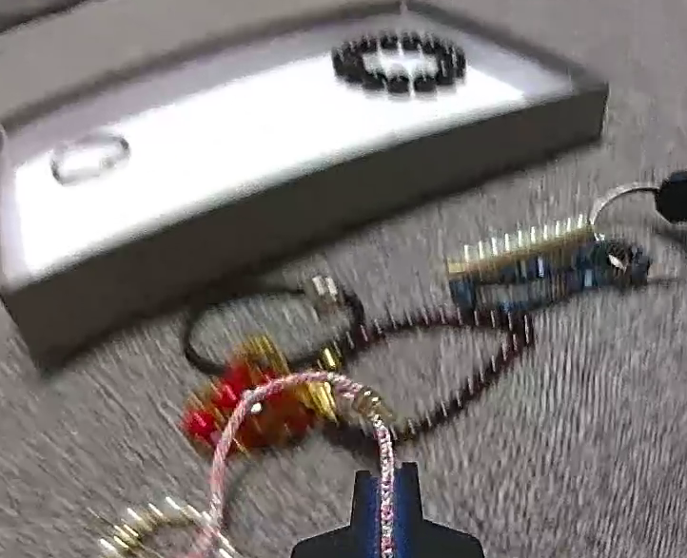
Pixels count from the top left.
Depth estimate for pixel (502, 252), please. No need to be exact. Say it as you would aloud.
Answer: Twenty-two centimetres.
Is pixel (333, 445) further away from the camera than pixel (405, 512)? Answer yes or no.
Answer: Yes.
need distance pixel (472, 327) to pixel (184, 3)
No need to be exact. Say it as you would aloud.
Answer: Fifty-two centimetres.
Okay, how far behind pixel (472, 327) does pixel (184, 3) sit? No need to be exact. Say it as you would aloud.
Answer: Thirty-six centimetres.
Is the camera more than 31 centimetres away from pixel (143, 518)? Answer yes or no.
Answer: No.
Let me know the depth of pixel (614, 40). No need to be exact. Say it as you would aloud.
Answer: Forty-one centimetres.
